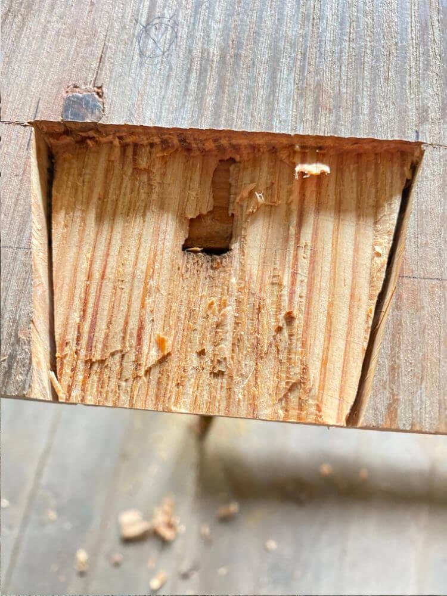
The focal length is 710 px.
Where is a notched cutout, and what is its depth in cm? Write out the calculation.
Position in the image: (216, 219)
Edge pixels: (205, 253), (230, 158)
Size in the image = √((230 − 205)² + (253 − 158)²) = 98 px
Actual size ≈ 2.6 cm
Depth = focal length × actual size ÷ size in the image = 710 × 2.6 ÷ 98 = 18.8 cm
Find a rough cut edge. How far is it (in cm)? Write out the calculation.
Position in the image: (211, 138)
Edge pixels: (33, 123), (420, 147)
Size in the image = √((420 − 33)² + (147 − 123)²) = 388 px
Actual size ≈ 10.0 cm
Depth = focal length × actual size ÷ size in the image = 710 × 10.0 ÷ 388 = 18.3 cm
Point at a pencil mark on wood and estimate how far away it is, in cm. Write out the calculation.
Position in the image: (157, 38)
Edge pixels: (141, 58), (173, 18)
Size in the image = √((173 − 141)² + (58 − 18)²) = 51 px
Actual size ≈ 1.4 cm
Depth = focal length × actual size ÷ size in the image = 710 × 1.4 ÷ 51 = 19.5 cm
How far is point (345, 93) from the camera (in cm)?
18.2
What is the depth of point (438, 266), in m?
0.175
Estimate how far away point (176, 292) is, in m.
0.181
